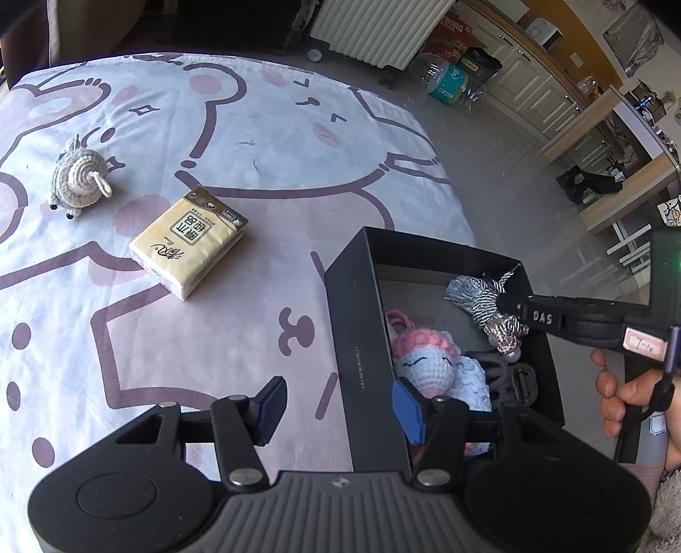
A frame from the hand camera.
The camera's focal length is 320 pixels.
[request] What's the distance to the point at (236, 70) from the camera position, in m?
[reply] Somewhere near 0.333 m.
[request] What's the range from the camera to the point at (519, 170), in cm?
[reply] It's about 113.3 cm away.
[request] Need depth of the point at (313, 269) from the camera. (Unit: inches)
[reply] Roughly 10.3 in.
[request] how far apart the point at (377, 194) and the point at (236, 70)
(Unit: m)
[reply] approx 0.277 m
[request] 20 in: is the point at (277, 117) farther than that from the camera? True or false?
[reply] false
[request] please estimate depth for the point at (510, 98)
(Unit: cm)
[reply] Roughly 139.4 cm.
